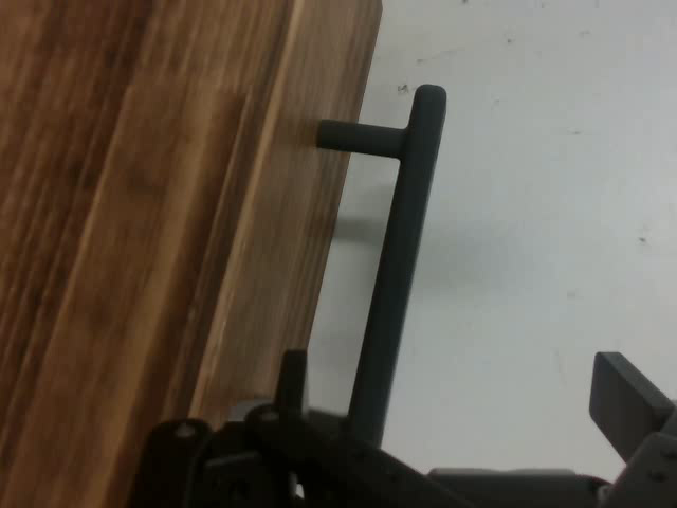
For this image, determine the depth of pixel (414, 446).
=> 32.7 cm
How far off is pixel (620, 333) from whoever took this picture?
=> 32.5 cm
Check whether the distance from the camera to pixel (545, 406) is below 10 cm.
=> No
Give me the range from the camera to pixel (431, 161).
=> 30.5 cm
